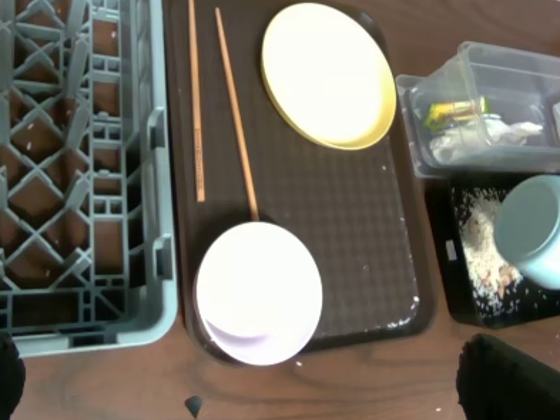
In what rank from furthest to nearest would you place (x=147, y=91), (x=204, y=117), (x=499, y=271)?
(x=499, y=271) > (x=204, y=117) > (x=147, y=91)

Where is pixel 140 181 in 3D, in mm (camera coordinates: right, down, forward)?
(-116, -23, 373)

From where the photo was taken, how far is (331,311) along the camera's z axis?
48.3 cm

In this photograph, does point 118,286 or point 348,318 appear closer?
point 118,286

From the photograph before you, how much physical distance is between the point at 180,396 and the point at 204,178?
0.197m

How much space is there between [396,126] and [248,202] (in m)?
0.238

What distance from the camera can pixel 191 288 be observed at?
0.413 m

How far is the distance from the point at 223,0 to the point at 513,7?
563 millimetres

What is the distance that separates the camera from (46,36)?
0.385m

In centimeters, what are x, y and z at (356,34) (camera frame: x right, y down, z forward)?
(9.3, -21.6, 57.5)

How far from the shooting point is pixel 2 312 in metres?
0.321

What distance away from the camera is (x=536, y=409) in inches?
2.95

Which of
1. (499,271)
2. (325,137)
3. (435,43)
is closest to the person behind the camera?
(325,137)

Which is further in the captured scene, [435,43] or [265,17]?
[435,43]

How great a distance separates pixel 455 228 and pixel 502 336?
155 millimetres

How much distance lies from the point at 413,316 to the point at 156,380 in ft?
0.974

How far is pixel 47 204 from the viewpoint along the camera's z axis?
361 mm

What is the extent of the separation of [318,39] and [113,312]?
0.387 meters

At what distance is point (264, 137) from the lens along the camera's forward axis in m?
0.490

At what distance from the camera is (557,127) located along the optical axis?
0.756 metres

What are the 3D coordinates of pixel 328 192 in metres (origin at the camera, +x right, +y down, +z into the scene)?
(0.051, -0.019, 0.516)

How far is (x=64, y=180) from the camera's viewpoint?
0.373 metres

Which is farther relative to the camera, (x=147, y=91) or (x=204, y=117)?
(x=204, y=117)
